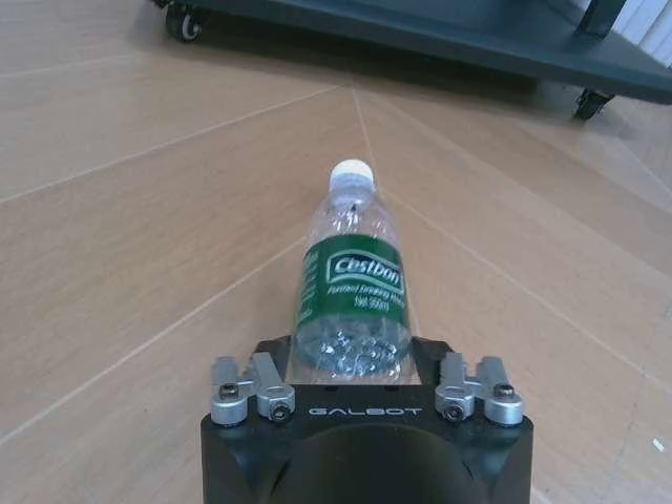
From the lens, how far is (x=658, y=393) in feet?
0.897

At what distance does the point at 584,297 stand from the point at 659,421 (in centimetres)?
9.9

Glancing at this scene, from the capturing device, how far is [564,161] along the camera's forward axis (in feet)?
1.616

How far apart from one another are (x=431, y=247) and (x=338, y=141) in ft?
0.486

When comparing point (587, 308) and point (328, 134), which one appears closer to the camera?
point (587, 308)

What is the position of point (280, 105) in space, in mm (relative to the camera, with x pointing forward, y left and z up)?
(421, 51, 154)

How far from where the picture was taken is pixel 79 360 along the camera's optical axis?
204 millimetres

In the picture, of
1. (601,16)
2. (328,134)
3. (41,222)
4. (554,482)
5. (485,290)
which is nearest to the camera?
(554,482)

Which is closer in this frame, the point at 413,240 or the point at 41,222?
the point at 41,222

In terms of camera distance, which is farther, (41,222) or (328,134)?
(328,134)

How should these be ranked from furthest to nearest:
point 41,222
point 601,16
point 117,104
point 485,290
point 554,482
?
1. point 601,16
2. point 117,104
3. point 485,290
4. point 41,222
5. point 554,482

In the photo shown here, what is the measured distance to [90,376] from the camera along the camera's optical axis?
0.201 metres

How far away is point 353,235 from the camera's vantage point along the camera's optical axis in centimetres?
20.8

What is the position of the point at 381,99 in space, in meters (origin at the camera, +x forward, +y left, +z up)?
(0.485, -0.061, 0.185)

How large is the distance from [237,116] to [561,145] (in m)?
0.405

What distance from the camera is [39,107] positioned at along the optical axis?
0.332 metres

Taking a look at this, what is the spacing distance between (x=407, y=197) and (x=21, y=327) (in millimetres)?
290

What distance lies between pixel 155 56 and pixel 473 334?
16.28 inches

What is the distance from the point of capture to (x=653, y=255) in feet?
1.295

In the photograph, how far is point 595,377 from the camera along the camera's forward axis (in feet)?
0.889

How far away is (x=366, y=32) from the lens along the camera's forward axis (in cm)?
41.7

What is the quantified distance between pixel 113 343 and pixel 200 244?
85mm

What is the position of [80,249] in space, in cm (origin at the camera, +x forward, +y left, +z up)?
(24.9, 15.2, 0.4)
